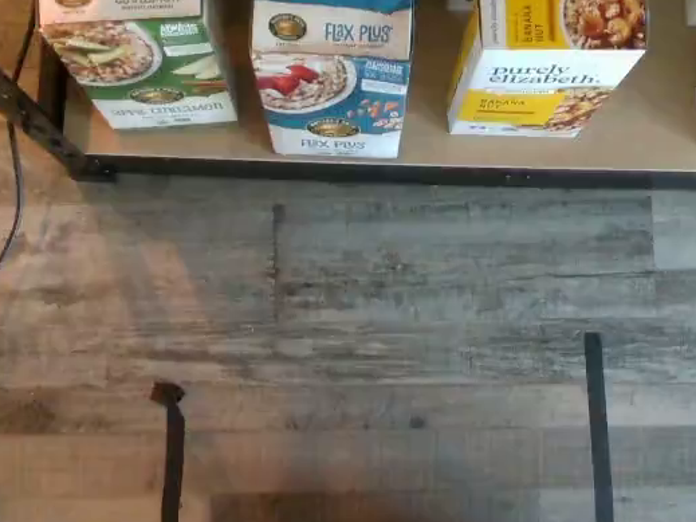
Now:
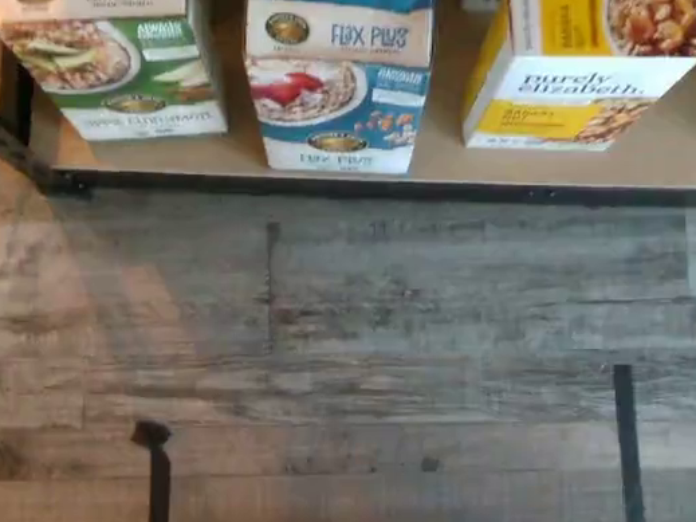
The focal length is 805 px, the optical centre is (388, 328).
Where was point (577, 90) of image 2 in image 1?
[541, 80]
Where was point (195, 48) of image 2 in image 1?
[208, 45]
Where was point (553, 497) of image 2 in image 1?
[529, 451]
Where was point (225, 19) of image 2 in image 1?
[235, 21]
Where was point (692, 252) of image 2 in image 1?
[657, 231]
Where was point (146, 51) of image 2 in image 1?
[167, 48]
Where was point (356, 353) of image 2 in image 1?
[351, 322]
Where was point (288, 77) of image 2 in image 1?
[289, 69]
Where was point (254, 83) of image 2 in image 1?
[259, 75]
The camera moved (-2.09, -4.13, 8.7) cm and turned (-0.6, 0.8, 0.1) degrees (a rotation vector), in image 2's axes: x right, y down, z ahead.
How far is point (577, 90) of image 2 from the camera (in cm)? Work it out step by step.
Same point in image 1: (541, 80)
Lens distortion: small
Without the rotation = (541, 80) rotated by (0.6, -0.8, -0.1) degrees = (529, 71)
Parallax in x = 529 - 577 = -48 px
Pixels from centre = 529 - 388 = 141 px
Depth = (focal length * move right - pixels from centre * move ahead) / parallax = (805 * (-2.09) - 141 * 8.7) / (-48) = (-1682.45 - 1226.7) / (-48) = -2909.15 / (-48) = 60.6 cm
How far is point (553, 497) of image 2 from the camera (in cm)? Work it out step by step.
Same point in image 1: (529, 451)
Lens distortion: small
Without the rotation = (529, 451) rotated by (0.6, -0.8, -0.1) degrees = (517, 442)
Parallax in y = 442 - 497 = -55 px
Pixels from centre = 442 - 328 = 114 px
Depth = (focal length * move down - pixels from centre * move ahead) / parallax = (805 * (-4.13) - 114 * 8.7) / (-55) = (-3324.65 - 991.8) / (-55) = -4316.45 / (-55) = 78.5 cm
